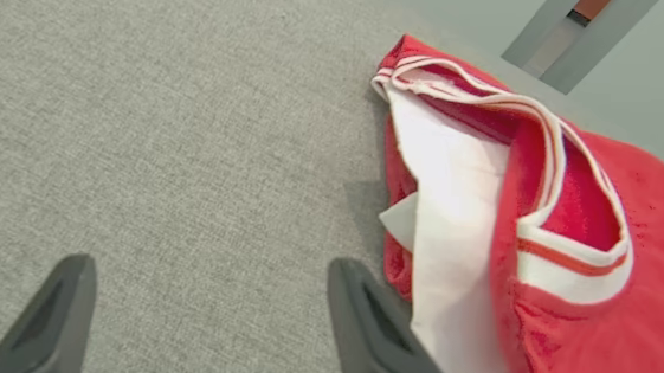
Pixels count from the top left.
Of pixel (161, 225) and pixel (629, 320), the lower depth value goes to pixel (161, 225).
Checking pixel (129, 11) against pixel (513, 208), the farther from the camera turns out to be pixel (129, 11).
Depth comparison of pixel (19, 355) and pixel (421, 253): the farther is pixel (421, 253).
Pixel (277, 235) appears at a camera distance of 20.4 cm.
Pixel (513, 208) and pixel (277, 235) sit about 8.0 cm from each other.
